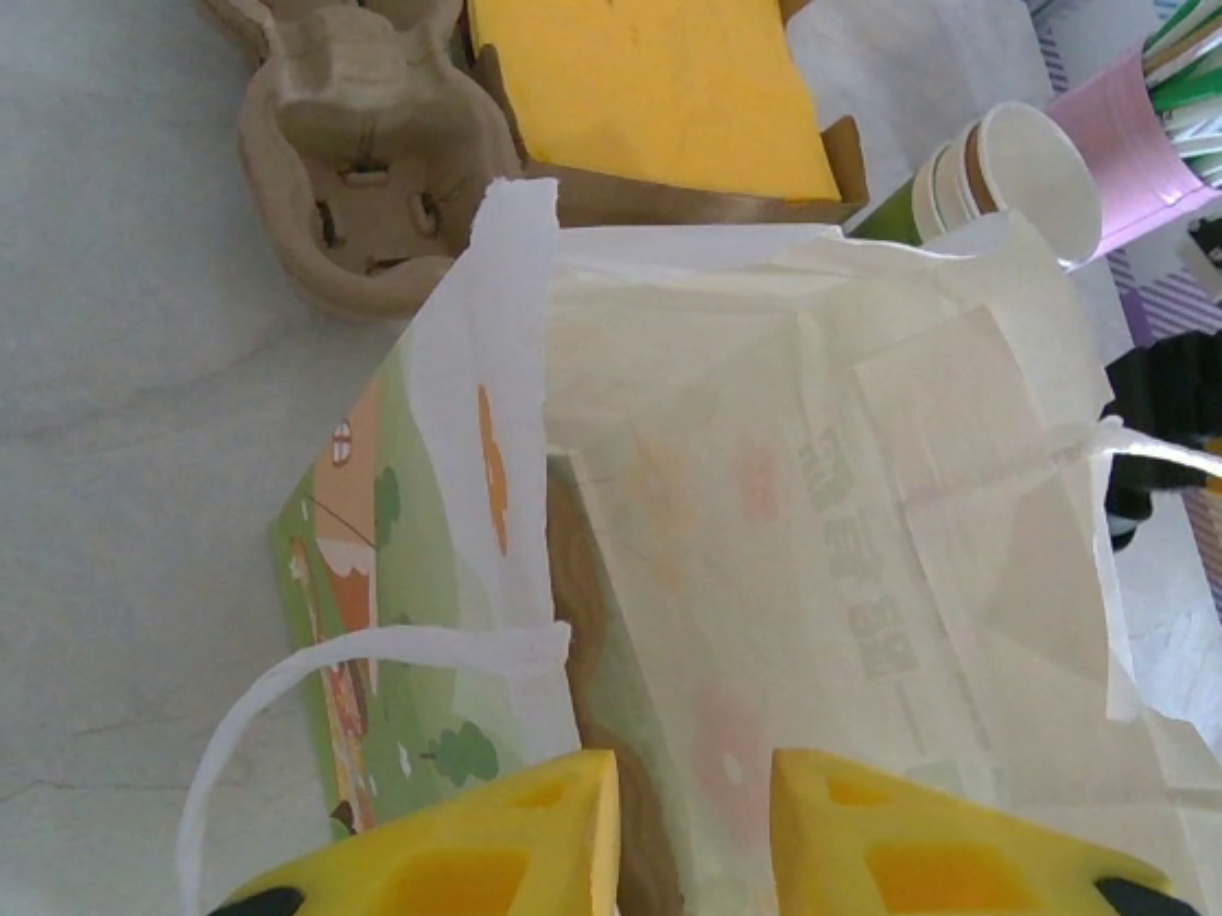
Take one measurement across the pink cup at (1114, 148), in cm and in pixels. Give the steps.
Actual span ≈ 9.8 cm
Edges: (1079, 86), (1159, 226)
Span in pixels = √((1159 - 1079)² + (226 - 86)²) = 161 px
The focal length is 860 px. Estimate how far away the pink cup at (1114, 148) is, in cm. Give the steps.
Distance from the camera = focal length · actual span / span in pixels = 860 · 9.8 / 161 = 52.3 cm
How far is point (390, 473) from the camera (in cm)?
18.4
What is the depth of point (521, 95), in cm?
39.8
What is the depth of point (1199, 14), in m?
0.450
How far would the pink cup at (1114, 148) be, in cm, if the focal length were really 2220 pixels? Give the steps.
Distance from the camera = focal length · actual span / span in pixels = 2220 · 9.8 / 161 = 135.1 cm
